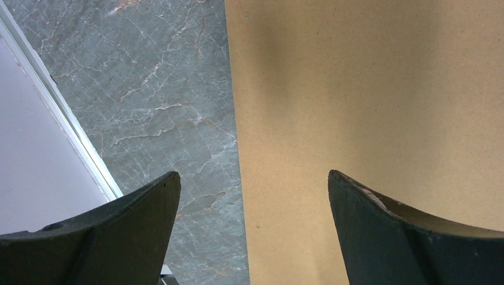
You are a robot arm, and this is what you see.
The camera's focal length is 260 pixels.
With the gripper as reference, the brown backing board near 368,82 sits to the right.
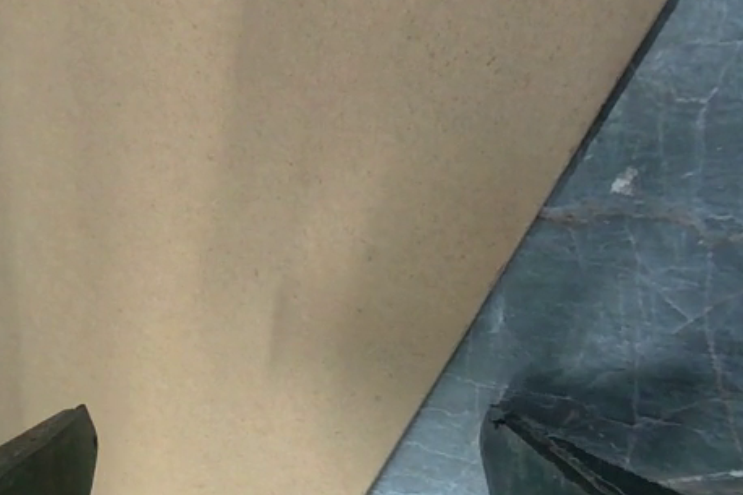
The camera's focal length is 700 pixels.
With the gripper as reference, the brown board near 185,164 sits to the left.
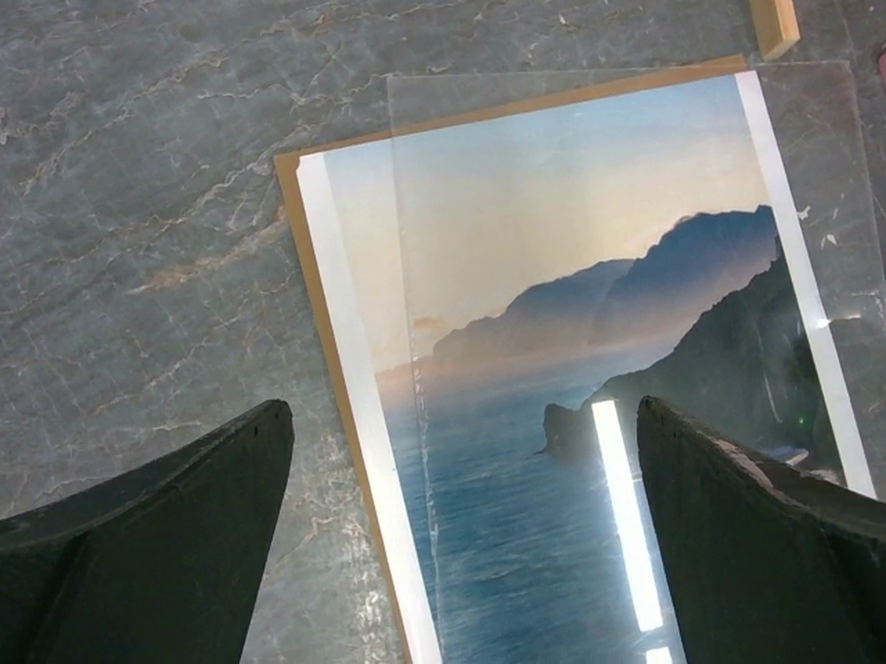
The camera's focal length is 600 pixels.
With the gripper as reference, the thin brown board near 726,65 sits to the right.
